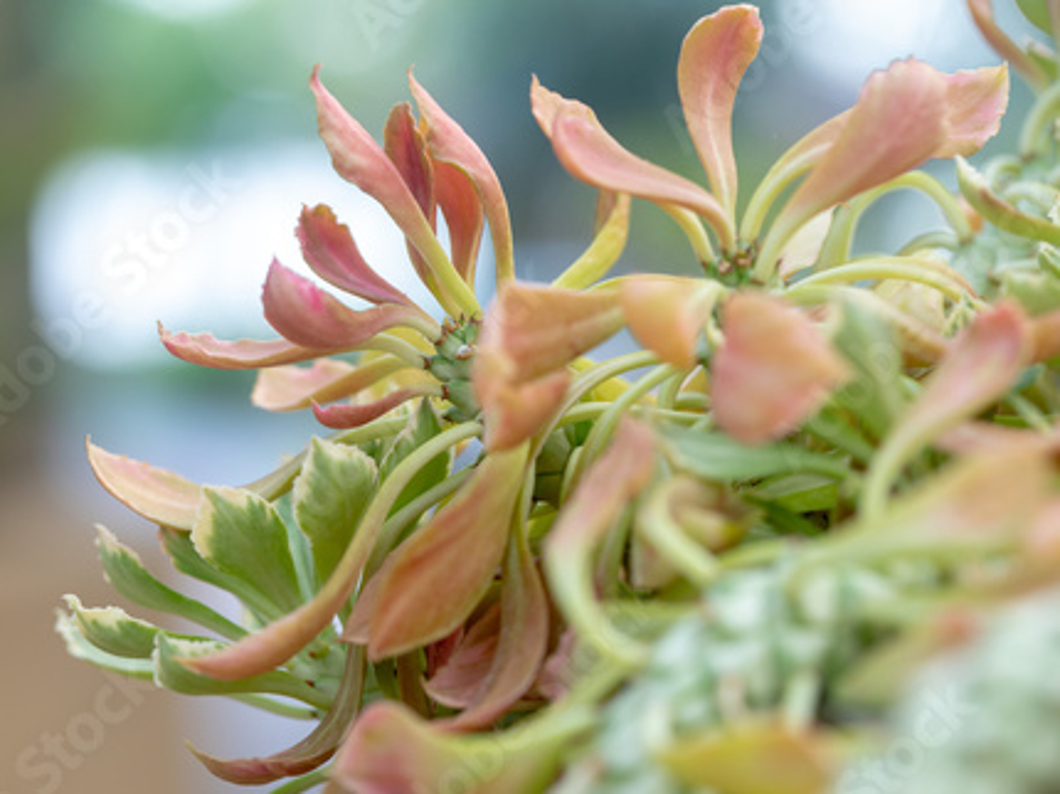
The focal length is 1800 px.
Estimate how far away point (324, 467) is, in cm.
30.8
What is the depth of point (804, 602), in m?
0.222
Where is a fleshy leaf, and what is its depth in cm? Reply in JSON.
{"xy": [331, 590], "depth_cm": 28.7}
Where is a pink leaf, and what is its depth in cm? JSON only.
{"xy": [373, 173], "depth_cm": 31.7}
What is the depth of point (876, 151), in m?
0.288
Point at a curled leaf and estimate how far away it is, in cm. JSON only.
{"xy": [447, 560], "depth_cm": 28.1}
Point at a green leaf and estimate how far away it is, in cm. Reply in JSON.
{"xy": [743, 457], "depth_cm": 24.7}
